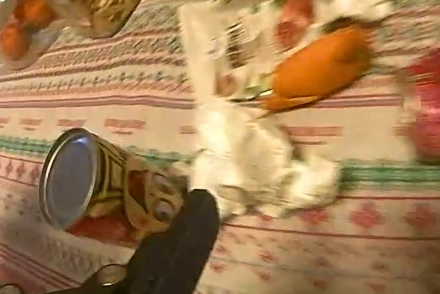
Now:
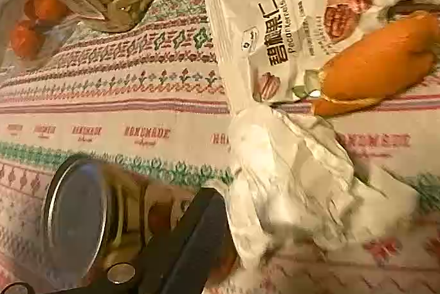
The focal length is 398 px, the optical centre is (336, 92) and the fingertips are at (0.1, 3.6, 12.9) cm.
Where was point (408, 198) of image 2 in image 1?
[334, 175]
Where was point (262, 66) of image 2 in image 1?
[223, 69]
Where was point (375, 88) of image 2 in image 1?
[313, 88]
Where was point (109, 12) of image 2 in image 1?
[94, 19]
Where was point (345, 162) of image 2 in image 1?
[285, 145]
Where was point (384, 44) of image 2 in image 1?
[319, 53]
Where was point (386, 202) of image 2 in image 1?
[315, 177]
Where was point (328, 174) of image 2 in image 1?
[269, 151]
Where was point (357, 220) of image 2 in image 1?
[290, 191]
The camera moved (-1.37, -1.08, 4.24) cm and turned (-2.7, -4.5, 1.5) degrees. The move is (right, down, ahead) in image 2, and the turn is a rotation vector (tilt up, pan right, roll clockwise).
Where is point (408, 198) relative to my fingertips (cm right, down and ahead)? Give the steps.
Match in image 1: (334, 175)
Lens distortion: small
Corrected for the turn = (334, 175) rotated by (2.7, 4.5, -1.5) degrees = (367, 155)
Shift in y = 155 - 198 = -43 px
Pixels from centre = 155 - 92 = 63 px
Depth = (focal length · move down - pixels from centre · move ahead) / shift = (398 · (-1.08) - 63 · 4.24) / (-43) = (-429.84 - 267.12) / (-43) = -696.96 / (-43) = 16.2 cm
Right of the camera ≈ 3.0 cm
Down from the camera ≈ 4.5 cm
From the fingertips = (right, down, depth) - fingertips = (3.0, 4.5, 16.2) - (0.1, 3.6, 12.9) = (2.9, 0.9, 3.3) cm
If I closed now, would that point be between the fingertips? no
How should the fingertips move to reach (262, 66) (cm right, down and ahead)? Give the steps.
Match in image 1: (223, 69)
Lens distortion: small
Corrected for the turn = (223, 69) rotated by (2.7, 4.5, -1.5) degrees = (255, 53)
Shift in y = 53 - 66 = -13 px
Pixels from centre = 53 - 92 = -39 px
Depth = (focal length · move down - pixels from centre · move ahead) / shift = (398 · (-1.08) - (-39) · 4.24) / (-13) = (-429.84 - (-165.36)) / (-13) = -264.48 / (-13) = 20.3 cm
Right of the camera = (x - centre x) · depth / focal length = (262 - 336) · 20.3 / 398 = -3.8 cm
Down from the camera = (y - centre y) · depth / focal length = (66 - 92) · 20.3 / 398 = -1.3 cm
From the fingertips = (right, down, depth) - fingertips = (-3.8, -1.3, 20.3) - (0.1, 3.6, 12.9) = (-3.9, -4.9, 7.4) cm
If I closed now, would that point be between the fingertips? no
